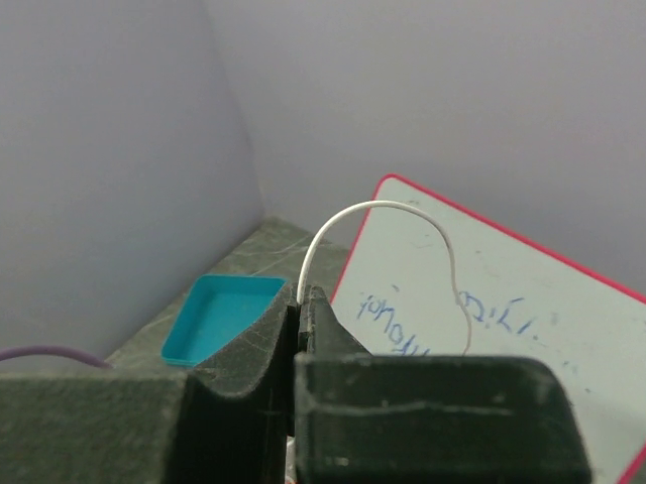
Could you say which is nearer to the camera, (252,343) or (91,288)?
(252,343)

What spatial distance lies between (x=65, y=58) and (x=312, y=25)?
345mm

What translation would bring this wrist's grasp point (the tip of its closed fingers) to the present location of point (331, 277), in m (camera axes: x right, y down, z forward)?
(0.022, 0.051, 0.694)

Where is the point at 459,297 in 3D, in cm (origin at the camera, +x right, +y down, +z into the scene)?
(16.9, 6.9, 54.3)

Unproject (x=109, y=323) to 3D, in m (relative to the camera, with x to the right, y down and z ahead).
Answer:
(-0.389, 0.148, 0.794)

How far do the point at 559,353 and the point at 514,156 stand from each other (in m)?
0.236

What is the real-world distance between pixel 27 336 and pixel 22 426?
31.46 inches

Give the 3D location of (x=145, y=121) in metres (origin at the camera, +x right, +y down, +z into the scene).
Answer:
(-0.292, -0.199, 0.717)

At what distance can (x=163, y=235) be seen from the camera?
82.1cm

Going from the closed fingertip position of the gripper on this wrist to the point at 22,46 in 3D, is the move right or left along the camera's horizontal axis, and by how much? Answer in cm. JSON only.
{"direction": "left", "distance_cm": 37.8}

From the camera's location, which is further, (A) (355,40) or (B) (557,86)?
(A) (355,40)

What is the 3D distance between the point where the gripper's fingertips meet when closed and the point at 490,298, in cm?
42.0

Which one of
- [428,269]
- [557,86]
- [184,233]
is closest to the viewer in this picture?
[557,86]

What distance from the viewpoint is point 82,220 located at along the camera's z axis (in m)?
0.689

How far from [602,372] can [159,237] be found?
0.711 metres

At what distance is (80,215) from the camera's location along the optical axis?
68.5 centimetres

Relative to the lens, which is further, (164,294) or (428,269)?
(164,294)

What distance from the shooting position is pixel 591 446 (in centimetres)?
43.3

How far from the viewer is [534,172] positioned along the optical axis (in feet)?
1.750

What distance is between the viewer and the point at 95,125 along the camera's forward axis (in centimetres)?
65.5

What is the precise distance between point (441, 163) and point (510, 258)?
181 millimetres

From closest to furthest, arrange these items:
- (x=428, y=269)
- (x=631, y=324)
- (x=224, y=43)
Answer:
(x=631, y=324), (x=428, y=269), (x=224, y=43)

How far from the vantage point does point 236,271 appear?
0.897 meters

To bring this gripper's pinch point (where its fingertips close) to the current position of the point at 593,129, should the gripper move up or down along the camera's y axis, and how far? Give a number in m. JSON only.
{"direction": "up", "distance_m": 0.137}

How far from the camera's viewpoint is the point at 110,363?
78.4cm

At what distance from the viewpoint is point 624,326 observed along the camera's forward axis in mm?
418

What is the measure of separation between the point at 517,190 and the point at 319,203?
1.315 ft
